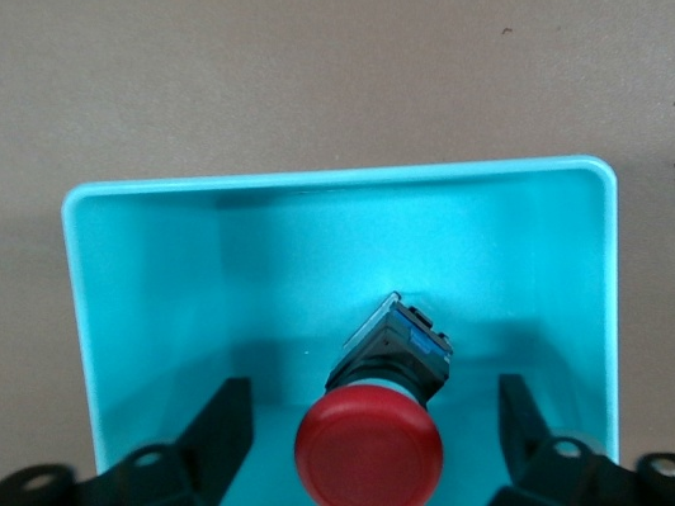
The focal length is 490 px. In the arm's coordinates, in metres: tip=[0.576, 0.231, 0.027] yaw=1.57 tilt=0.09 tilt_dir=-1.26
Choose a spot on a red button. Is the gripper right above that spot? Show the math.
Red button: pixel (371, 449)
Spot straight below the gripper: (376, 392)
Gap right in the image ≈ 0.005 m
Gap up in the image ≈ 0.009 m (as if seen from straight overhead; perspective puts the point's pixel below the landing spot)
Image right, in the arm's axes = (cos(yaw), sin(yaw)) = (cos(1.57), sin(1.57)) = (0.001, 1.000)
Image up, in the arm's axes = (-sin(yaw), cos(yaw)) = (-1.000, 0.001)
Move = gap right · image right + gap up · image up = 0.005 · (0.001, 1.000) + 0.009 · (-1.000, 0.001) = (-0.009, 0.005) m
New position = tip + move = (0.576, 0.231) + (-0.009, 0.005) = (0.567, 0.236) m
Length of the move = √((-0.009)² + 0.005²) = 0.010 m
Lined up (within 0.02 m)? 0.010 < 0.02, so yes
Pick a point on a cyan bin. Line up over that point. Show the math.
Cyan bin: pixel (150, 278)
Spot straight below the gripper: (376, 392)
Gap right in the image ≈ -0.068 m
Gap up in the image ≈ 0.042 m
Image right, in the arm's axes = (cos(yaw), sin(yaw)) = (cos(1.57), sin(1.57)) = (0.001, 1.000)
Image up, in the arm's axes = (-sin(yaw), cos(yaw)) = (-1.000, 0.001)
Move = gap right · image right + gap up · image up = -0.068 · (0.001, 1.000) + 0.042 · (-1.000, 0.001) = (-0.042, -0.068) m
New position = tip + move = (0.576, 0.231) + (-0.042, -0.068) = (0.534, 0.163) m
Length of the move = √((-0.042)² + (-0.068)²) = 0.080 m
Lined up already (within 0.02 m)? 0.080 ≥ 0.02, so no
